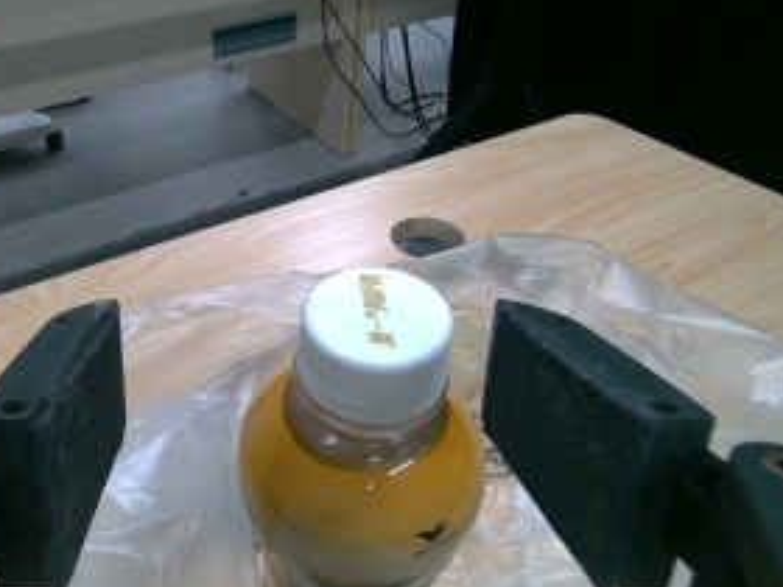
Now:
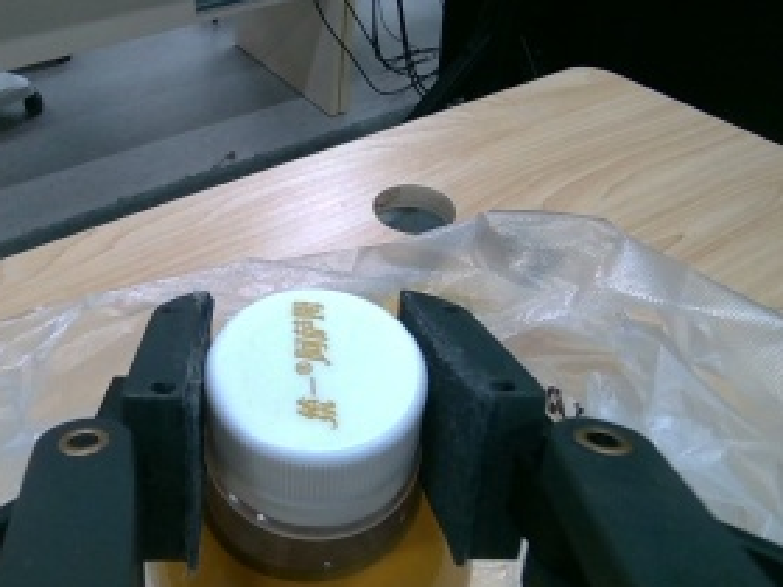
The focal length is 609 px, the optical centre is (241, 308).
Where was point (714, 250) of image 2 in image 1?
[699, 276]
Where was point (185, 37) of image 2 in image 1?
[201, 81]
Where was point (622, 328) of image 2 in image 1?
[613, 336]
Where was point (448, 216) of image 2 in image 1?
[459, 243]
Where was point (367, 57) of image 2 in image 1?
[376, 100]
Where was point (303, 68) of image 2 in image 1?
[314, 110]
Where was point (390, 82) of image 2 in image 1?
[397, 124]
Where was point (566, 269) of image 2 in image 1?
[563, 284]
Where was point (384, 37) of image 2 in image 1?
[392, 82]
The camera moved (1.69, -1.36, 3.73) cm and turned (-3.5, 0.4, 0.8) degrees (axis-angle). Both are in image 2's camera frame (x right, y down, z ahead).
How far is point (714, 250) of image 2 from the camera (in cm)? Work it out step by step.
Match in image 1: (699, 276)
Lens distortion: small
Corrected for the turn = (699, 276) rotated by (3.5, -0.4, -0.8) degrees = (694, 232)
Disparity in x = 694 − 714 = -20 px
Pixels from centre = 694 − 241 = 453 px
Depth = (focal length × move right − pixels from centre × move ahead) ÷ disparity = (609 × 1.69 − 453 × 3.73) ÷ (-20) = (1029.21 − 1689.69) ÷ (-20) = -660.48 ÷ (-20) = 33.0 cm
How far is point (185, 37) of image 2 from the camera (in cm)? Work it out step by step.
Match in image 1: (201, 81)
Lens distortion: small
Corrected for the turn = (201, 81) rotated by (3.5, -0.4, -0.8) degrees = (192, 38)
Disparity in x = 192 − 185 = 7 px, too small to triangulate
Depth ≈ 202.9 cm
